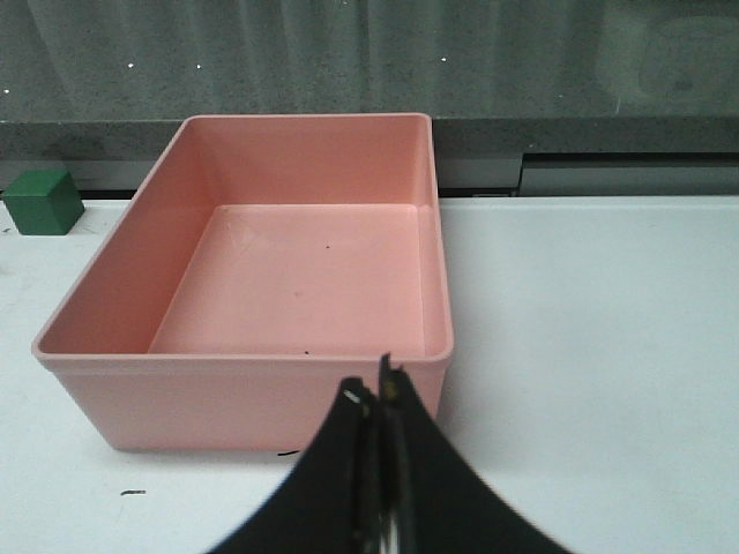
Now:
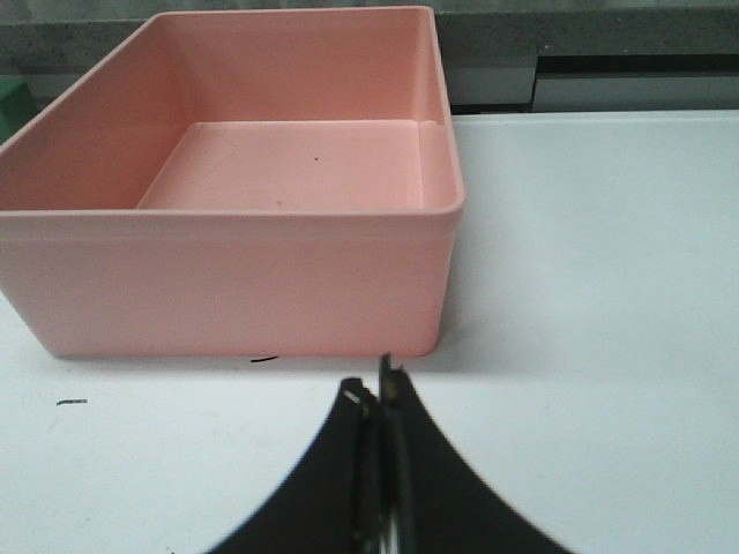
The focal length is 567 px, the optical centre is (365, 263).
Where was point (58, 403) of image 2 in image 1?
[122, 493]
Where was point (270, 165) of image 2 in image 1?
[287, 252]
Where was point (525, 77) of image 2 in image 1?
[513, 166]
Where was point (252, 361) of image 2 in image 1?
[278, 455]
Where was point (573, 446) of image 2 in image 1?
hidden
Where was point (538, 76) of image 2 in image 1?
[524, 166]
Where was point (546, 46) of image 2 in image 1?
[531, 145]
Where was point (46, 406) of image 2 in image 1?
[113, 496]
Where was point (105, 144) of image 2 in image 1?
[150, 251]
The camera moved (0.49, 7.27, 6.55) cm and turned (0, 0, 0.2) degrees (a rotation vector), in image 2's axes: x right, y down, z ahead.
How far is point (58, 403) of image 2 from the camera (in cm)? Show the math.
In image 1: (122, 493)
Lens distortion: small
Corrected for the turn = (122, 493) rotated by (0, 0, -0.2) degrees = (123, 494)
Parallax in y = 494 − 403 = 91 px
Pixels from centre = 494 − 263 = 231 px
Depth = (focal length × move down − pixels from centre × move ahead) / parallax = (567 × 7.27 − 231 × 6.55) / 91 = (4122.09 − 1513.05) / 91 = 2609.04 / 91 = 28.7 cm
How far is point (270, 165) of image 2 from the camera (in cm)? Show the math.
In image 1: (287, 252)
Lens distortion: small
Corrected for the turn = (287, 252) rotated by (0, 0, -0.2) degrees = (287, 252)
Parallax in y = 252 − 165 = 87 px
Pixels from centre = 252 − 263 = -11 px
Depth = (focal length × move down − pixels from centre × move ahead) / parallax = (567 × 7.27 − (-11) × 6.55) / 87 = (4122.09 − (-72.05)) / 87 = 4194.14 / 87 = 48.2 cm
